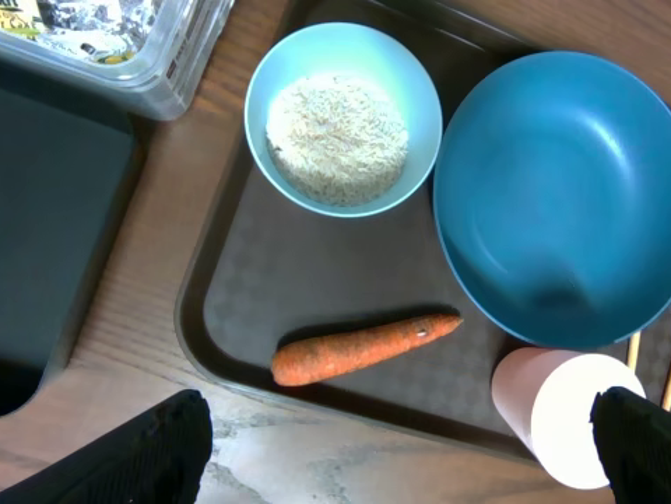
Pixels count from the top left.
Question: I'm curious how long the carrot at 322,357 is.
Answer: ~12.9 centimeters

Question: Estimate the carrot at 322,357's real width, not how big it looks in the image.
Answer: ~2.3 centimeters

Question: how far away is the black tray at 298,270 from the carrot at 322,357
Answer: ~6.3 centimeters

